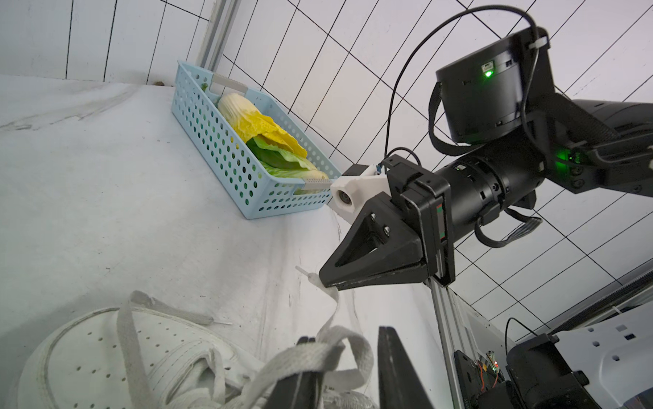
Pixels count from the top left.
Prompt: Which has more distance from the camera: point (493, 324) or point (301, 26)?
Response: It's point (493, 324).

Prompt: Looking at this photo, what's the depth of point (482, 356)?
Response: Roughly 18.0 inches from the viewpoint.

Prompt: Please compare point (436, 310) and point (462, 290) and say which is nearer to the camera.
Response: Point (436, 310) is the nearer one.

Prompt: distance from camera to point (254, 407)?
Response: Somewhere near 5.1 inches.

Prompt: Let me check the distance from point (482, 356) to point (301, 26).
Response: Close to 27.7 inches.

Prompt: What's the range from the camera to point (296, 162)?
Response: 15.1 inches from the camera.

